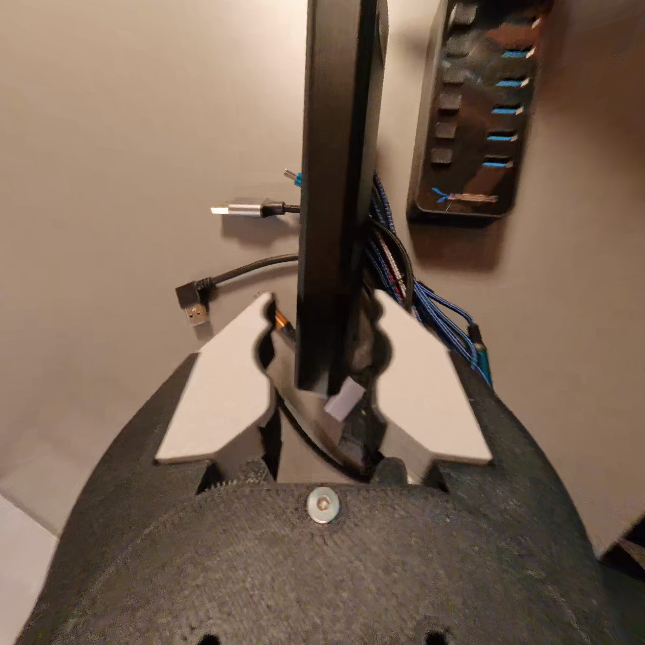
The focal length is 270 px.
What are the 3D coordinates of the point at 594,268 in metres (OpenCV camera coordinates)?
(0.158, -0.031, 0.157)

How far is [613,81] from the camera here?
0.144 meters

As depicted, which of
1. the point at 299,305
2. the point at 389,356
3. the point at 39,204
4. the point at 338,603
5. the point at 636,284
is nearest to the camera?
the point at 338,603

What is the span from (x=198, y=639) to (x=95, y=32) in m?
0.286

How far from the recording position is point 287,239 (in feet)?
0.569

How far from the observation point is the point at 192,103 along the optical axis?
16.8cm

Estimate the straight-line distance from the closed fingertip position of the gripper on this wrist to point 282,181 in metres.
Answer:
0.078

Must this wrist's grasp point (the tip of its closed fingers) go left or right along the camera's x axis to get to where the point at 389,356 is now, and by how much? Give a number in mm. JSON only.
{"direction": "right", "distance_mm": 23}

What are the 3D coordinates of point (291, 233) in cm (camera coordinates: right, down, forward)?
(-2.0, -5.7, 17.3)

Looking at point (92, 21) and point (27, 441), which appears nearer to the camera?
point (92, 21)

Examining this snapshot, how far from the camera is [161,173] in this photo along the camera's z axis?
0.176 metres

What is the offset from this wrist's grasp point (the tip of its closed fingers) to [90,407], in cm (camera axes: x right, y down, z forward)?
(-17.7, 8.1, 5.4)

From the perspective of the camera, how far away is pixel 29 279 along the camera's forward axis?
0.196 metres

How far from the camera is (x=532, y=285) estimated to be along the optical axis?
0.531 ft

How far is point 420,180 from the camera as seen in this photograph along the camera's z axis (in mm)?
139

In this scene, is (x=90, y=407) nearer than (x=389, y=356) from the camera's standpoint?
No

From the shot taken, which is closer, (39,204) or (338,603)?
(338,603)

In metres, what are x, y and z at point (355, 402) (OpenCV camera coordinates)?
(0.021, 0.051, 0.172)

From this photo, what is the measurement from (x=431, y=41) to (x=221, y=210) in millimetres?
144

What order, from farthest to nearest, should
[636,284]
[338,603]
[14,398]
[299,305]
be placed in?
[14,398] > [636,284] > [299,305] > [338,603]

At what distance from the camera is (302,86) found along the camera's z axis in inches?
6.30

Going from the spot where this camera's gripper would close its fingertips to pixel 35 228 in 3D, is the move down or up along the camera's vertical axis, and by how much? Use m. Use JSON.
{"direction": "up", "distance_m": 0.050}

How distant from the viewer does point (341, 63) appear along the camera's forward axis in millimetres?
93

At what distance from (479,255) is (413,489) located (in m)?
0.152

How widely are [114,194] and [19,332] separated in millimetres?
129

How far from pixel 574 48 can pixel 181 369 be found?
9.72 inches

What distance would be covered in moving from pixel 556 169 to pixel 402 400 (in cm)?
17.2
